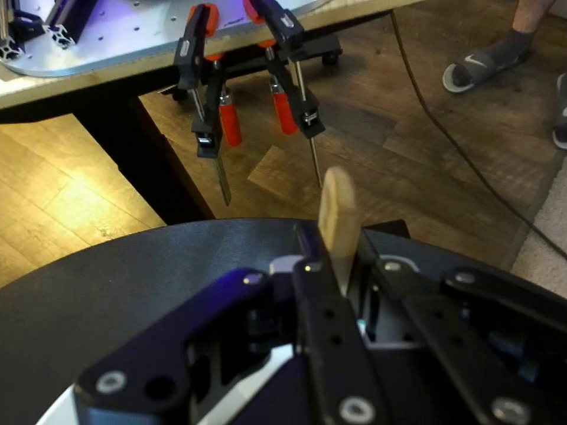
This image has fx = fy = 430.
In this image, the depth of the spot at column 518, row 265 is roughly 117 centimeters.
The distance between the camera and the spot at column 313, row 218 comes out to 131 centimeters.
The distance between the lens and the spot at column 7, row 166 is 157 centimeters.
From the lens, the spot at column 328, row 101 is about 152 centimeters away.
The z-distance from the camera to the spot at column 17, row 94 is 44 centimeters.
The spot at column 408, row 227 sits 126 centimeters from the camera.
